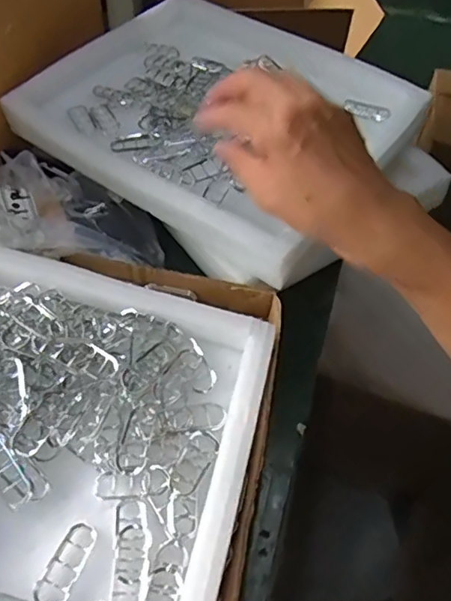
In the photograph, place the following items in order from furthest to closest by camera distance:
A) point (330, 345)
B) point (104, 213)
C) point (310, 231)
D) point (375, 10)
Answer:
point (375, 10) > point (330, 345) > point (104, 213) > point (310, 231)

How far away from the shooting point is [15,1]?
0.539 m

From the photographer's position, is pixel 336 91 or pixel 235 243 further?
pixel 336 91

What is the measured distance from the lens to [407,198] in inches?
13.99

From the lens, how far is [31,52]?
0.586 meters

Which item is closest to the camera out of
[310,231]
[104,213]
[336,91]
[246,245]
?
[310,231]

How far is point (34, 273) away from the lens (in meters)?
0.456

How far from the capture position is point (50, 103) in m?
0.570

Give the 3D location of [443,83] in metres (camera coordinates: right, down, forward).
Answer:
(0.631, -0.629, 1.581)

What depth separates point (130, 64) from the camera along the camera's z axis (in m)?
0.629

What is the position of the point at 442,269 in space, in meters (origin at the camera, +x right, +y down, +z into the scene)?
(0.138, -0.020, 0.349)

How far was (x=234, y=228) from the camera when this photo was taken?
481 millimetres

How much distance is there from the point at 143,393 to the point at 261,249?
0.162 meters

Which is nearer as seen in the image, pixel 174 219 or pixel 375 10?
pixel 174 219

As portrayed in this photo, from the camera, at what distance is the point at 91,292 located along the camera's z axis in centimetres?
45.5

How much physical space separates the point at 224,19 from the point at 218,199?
0.967ft

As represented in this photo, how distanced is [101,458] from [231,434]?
0.093 metres

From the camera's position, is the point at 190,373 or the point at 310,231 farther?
the point at 190,373

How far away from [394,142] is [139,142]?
27.5cm

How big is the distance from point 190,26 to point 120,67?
0.110 meters

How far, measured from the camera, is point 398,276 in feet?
1.169

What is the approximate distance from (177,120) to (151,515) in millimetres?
387

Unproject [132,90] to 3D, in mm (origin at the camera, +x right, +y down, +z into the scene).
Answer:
(-102, -231, 604)
